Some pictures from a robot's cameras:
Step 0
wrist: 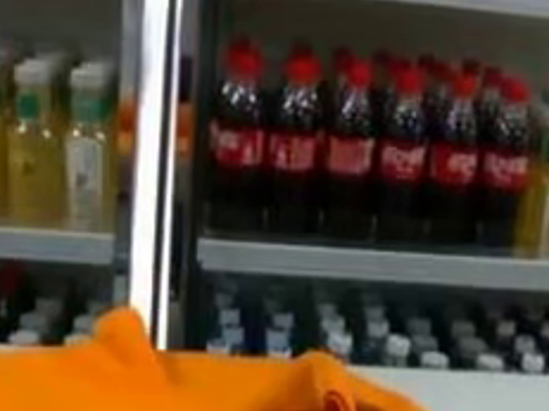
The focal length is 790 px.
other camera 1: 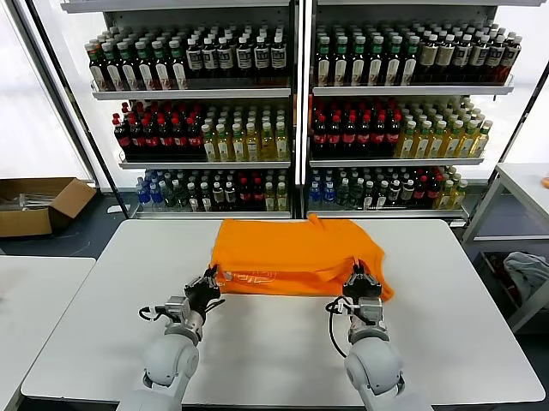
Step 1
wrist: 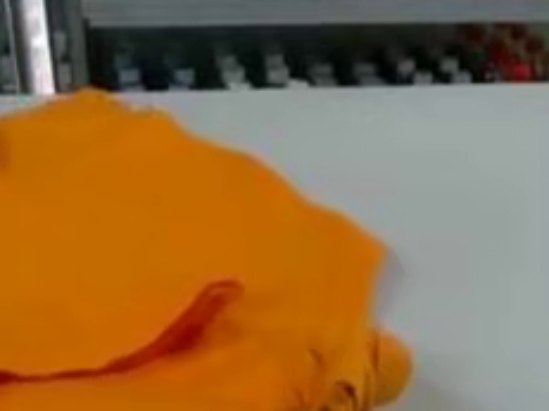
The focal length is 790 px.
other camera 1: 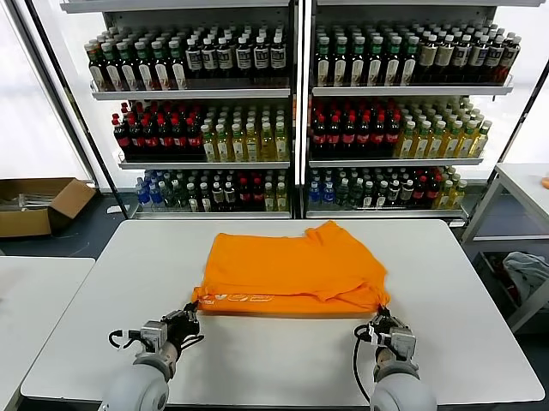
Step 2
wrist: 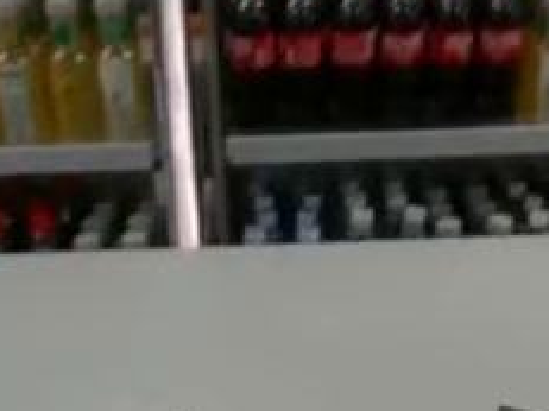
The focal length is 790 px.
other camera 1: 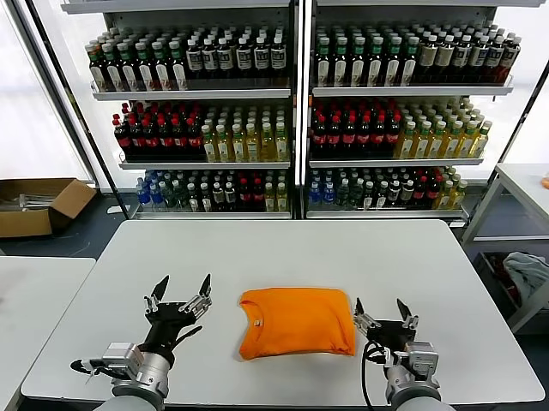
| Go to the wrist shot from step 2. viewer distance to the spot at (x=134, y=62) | 1123 mm. |
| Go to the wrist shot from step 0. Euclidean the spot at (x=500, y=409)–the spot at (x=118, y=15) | 1027 mm. |
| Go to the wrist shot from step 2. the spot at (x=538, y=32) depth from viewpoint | 1118 mm. |
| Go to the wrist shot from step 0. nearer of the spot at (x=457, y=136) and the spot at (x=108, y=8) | The spot at (x=457, y=136). |
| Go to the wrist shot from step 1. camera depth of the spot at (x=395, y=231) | 395 mm. |
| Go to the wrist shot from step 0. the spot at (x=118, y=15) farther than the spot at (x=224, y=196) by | 282 mm. |
